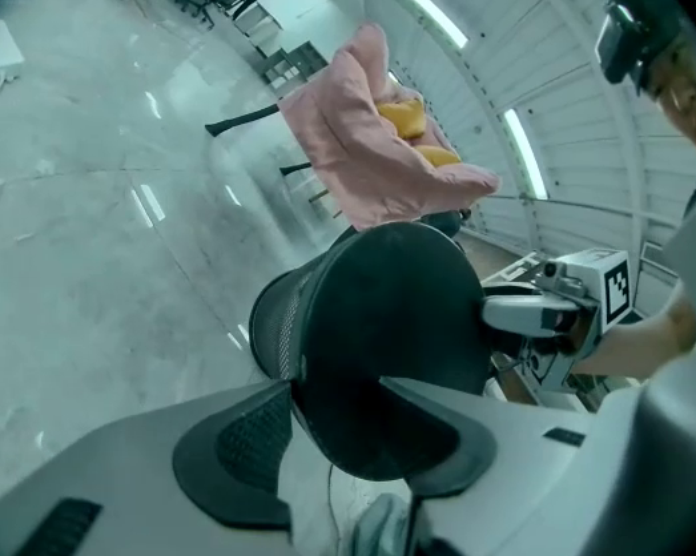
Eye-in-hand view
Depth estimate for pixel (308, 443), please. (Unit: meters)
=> 0.301
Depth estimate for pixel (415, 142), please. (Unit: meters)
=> 0.821
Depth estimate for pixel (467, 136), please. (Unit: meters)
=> 3.312
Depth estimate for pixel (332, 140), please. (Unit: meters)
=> 0.436
